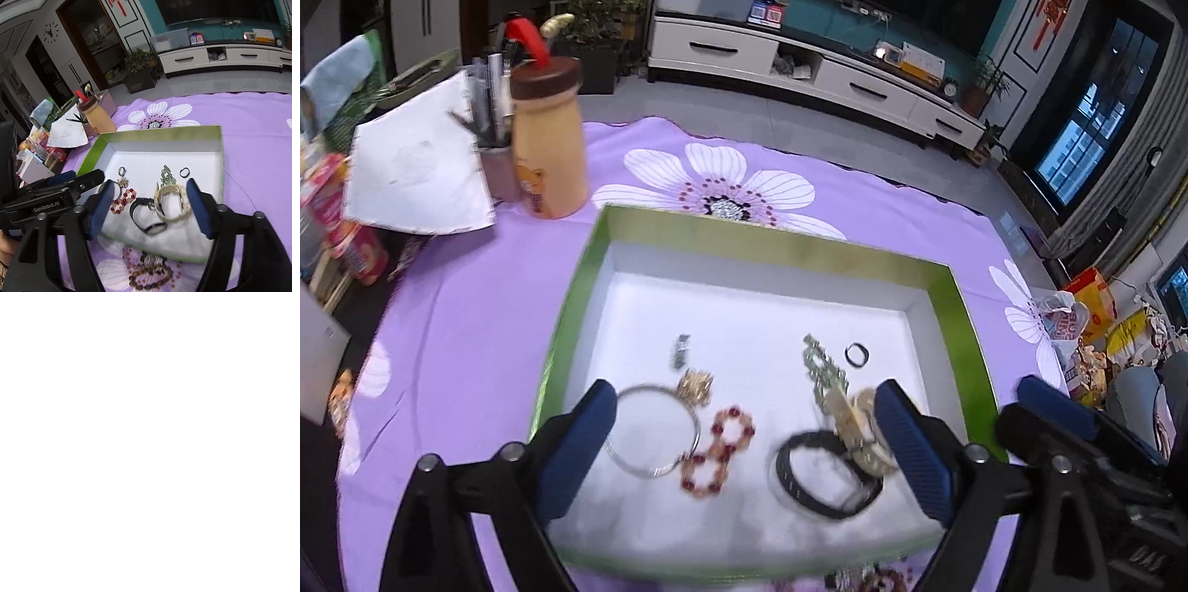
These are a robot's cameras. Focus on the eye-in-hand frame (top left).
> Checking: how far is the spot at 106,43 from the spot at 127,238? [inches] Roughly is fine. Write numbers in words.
one hundred seventy-four inches
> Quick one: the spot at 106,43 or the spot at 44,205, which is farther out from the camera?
the spot at 106,43
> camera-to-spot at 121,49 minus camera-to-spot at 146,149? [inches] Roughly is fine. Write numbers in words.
one hundred twelve inches
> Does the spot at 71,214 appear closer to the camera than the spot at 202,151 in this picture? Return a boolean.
true
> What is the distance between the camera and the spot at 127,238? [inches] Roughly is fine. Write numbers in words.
eight inches
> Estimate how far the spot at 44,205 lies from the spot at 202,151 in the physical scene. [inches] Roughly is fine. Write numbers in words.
eleven inches
